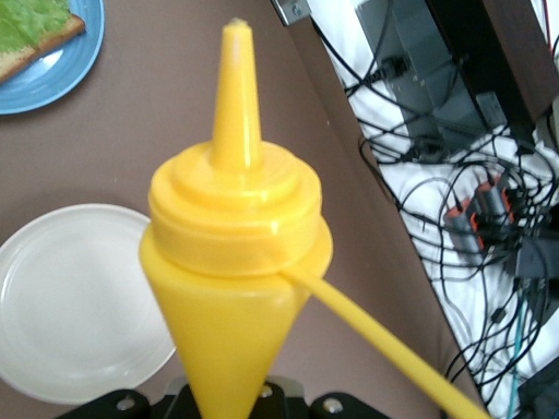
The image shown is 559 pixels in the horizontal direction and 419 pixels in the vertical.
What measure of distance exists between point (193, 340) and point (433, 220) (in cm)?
59.1

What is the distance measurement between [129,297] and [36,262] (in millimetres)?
97

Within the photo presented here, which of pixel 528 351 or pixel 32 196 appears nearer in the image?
pixel 32 196

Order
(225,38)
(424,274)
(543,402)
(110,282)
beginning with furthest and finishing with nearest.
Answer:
(543,402)
(424,274)
(110,282)
(225,38)

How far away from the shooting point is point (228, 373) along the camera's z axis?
0.103m

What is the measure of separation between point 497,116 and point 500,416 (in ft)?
1.699

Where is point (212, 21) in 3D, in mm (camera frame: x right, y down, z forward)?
(-76, -212, 470)

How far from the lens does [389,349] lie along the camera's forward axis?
0.281ft

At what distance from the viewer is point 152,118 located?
0.448 metres

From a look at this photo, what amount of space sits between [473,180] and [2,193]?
2.081 feet

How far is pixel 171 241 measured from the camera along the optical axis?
9.2 centimetres

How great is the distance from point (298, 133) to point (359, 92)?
11.4 cm

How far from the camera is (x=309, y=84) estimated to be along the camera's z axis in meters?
0.529

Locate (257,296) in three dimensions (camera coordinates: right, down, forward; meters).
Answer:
(-0.005, 0.019, 0.092)

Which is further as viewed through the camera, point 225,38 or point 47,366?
point 47,366

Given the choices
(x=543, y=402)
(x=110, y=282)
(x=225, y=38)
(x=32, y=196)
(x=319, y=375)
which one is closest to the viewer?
(x=225, y=38)

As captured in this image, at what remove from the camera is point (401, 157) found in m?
0.588

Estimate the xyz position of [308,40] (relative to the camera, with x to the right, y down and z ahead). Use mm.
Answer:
(36, -210, 524)

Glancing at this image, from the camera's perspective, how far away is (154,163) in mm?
452

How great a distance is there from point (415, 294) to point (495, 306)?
0.579ft

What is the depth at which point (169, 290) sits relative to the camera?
0.311 ft

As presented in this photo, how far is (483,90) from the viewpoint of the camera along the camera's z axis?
1.854 ft
